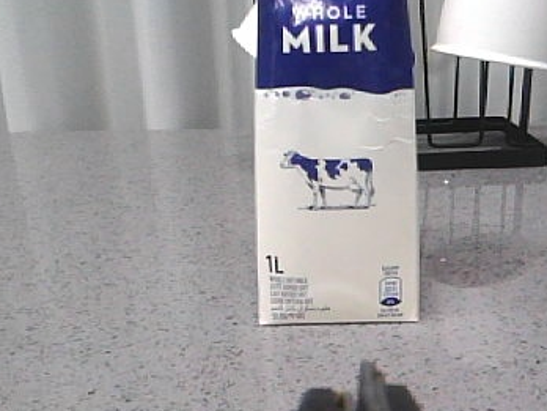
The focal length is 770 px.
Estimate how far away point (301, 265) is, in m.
0.344
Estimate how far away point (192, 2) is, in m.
0.741
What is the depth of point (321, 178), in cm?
32.5
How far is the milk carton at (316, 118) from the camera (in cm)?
31.5
